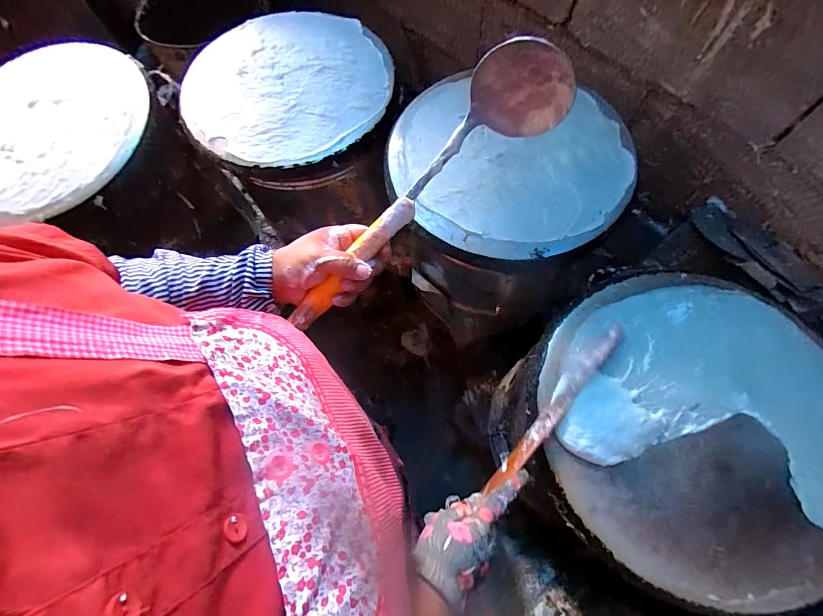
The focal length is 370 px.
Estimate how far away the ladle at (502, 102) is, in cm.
35.3
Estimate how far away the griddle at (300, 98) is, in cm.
64.4
